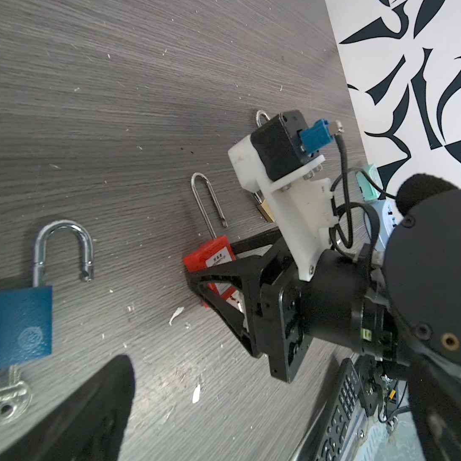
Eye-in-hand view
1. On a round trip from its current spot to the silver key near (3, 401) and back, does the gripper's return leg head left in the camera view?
No
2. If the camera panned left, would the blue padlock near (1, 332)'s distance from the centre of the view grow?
No
